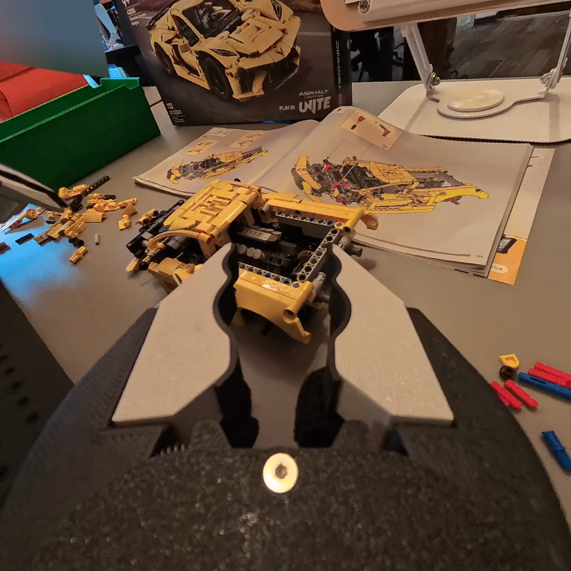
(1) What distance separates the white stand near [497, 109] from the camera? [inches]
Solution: 13.2 inches
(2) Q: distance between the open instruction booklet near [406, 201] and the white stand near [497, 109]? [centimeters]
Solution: 19.5 centimeters
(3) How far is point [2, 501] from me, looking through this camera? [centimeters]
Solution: 16.4 centimeters
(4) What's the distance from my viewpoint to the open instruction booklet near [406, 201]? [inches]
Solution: 11.0 inches
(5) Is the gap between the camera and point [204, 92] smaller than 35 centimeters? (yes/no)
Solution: No
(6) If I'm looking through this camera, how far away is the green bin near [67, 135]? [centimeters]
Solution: 49.3 centimeters
